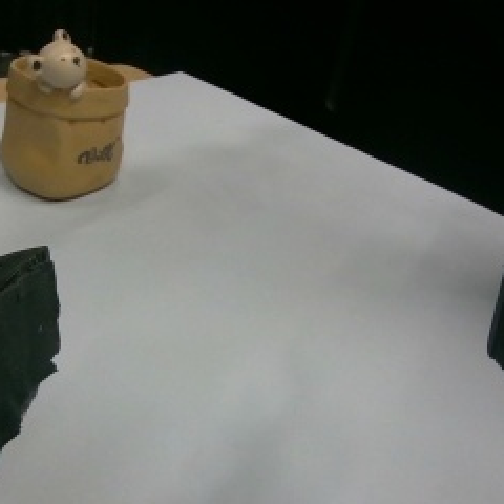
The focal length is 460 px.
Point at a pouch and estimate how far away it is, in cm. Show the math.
Position in the image: (64, 133)
Opposite edges: (54, 200), (73, 44)
Apparent size = √((73 − 54)² + (200 − 44)²) = 157 px
Real size ≈ 10.1 cm
Distance from the camera = focal length × real size ÷ apparent size = 460 × 10.1 ÷ 157 = 29.6 cm
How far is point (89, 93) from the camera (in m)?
0.283
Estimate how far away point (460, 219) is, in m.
0.461
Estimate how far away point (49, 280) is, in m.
0.081
